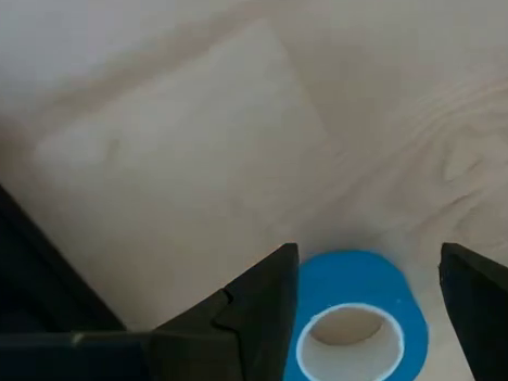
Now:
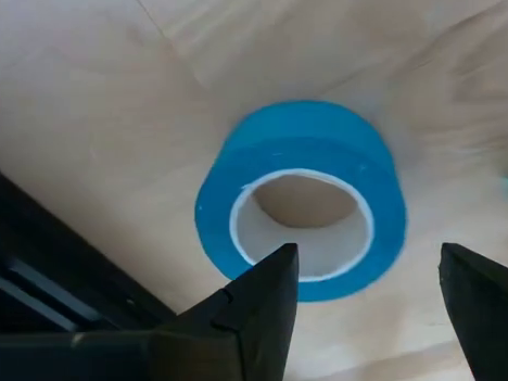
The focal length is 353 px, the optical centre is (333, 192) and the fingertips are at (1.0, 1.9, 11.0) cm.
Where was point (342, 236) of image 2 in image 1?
[377, 348]
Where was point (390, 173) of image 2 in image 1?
[409, 297]
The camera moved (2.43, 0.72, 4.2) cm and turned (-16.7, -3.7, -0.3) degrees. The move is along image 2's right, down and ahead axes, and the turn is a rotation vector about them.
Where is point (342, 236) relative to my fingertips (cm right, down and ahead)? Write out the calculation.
In image 1: (377, 348)
Lens distortion: small
Corrected for the turn = (377, 348) rotated by (16.7, 3.7, 0.3) degrees = (396, 237)
Disparity in x = 396 − 342 = 54 px
Pixels from centre = 396 − 333 = 63 px
Depth = (focal length × move right − pixels from centre × move ahead) / disparity = (353 × 2.43 − 63 × 4.2) / 54 = (857.79 − 264.6) / 54 = 593.19 / 54 = 11.0 cm
Right of the camera = (x − centre x) × depth / focal length = (342 − 333) × 11.0 / 353 = 0.3 cm
Down from the camera = (y − centre y) × depth / focal length = (236 − 192) × 11.0 / 353 = 1.4 cm
Offset = (right, down, depth) − fingertips = (0.3, 1.4, 11.0) − (1.0, 1.9, 11.0) = (-0.7, -0.5, 0.0) cm
Is that point where the fingertips would close? yes
